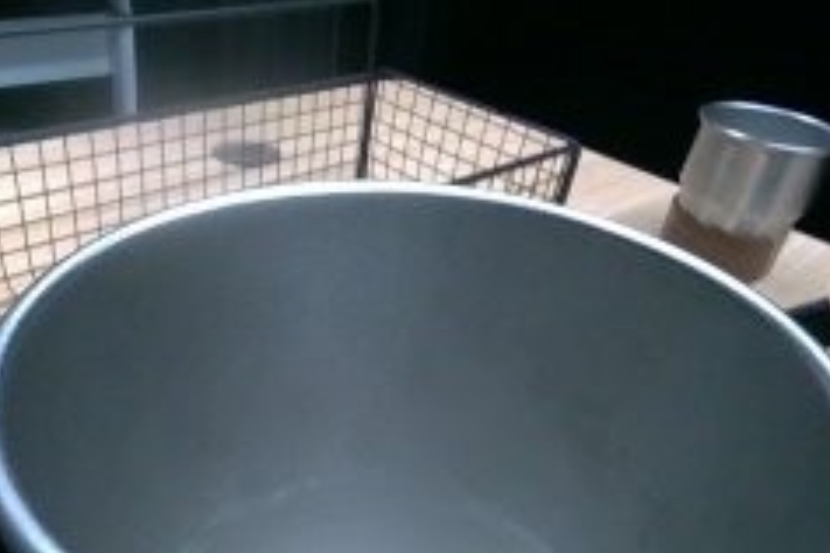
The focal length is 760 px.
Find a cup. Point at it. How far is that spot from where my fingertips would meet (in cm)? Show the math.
Where the fingertips would meet: pixel (380, 408), depth ~ 11.4 cm
Cup: pixel (761, 155), depth ~ 39.9 cm
Ahead = object depth - fingertip depth = 39.9 - 11.4 = 28.5 cm
Right of the fingertips ~ 22.6 cm
Down from the fingertips ~ -11.5 cm
Total distance = sqrt(ahead**2 + right**2 + down**2) = sqrt(28.5**2 + 22.6**2 + (-11.5)**2) = 38.1 cm
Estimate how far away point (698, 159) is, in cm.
43.0
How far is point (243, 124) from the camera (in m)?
0.581
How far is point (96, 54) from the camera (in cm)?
186.0
